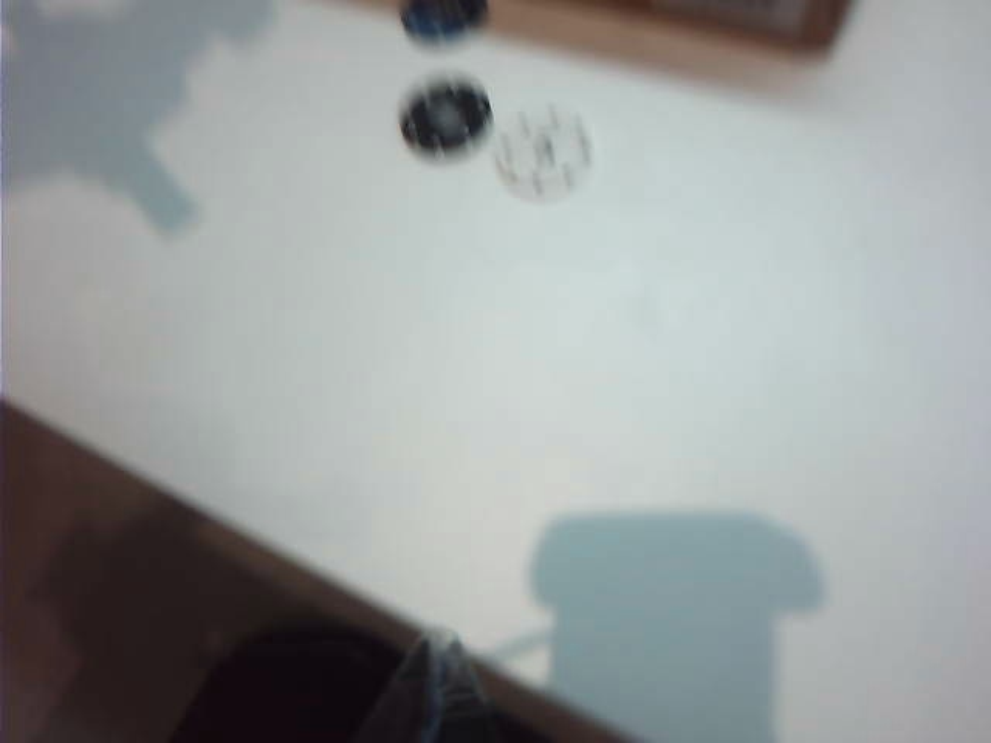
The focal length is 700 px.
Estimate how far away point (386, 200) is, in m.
0.293
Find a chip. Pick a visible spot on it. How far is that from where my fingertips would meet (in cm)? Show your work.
Where the fingertips would meet: at (438, 643), depth ≈ 9.6 cm
Chip: at (445, 119), depth ≈ 30.1 cm
Forward = object depth - fingertip depth = 30.1 - 9.6 = 20.5 cm
Right of the fingertips ≈ -1.6 cm
Down from the fingertips ≈ -14.4 cm
Straight-line distance = √(forward² + right² + down²) = √(20.5² + (-1.6)² + (-14.4)²) = 25.1 cm
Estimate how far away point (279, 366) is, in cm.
27.4
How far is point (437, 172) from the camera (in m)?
0.294
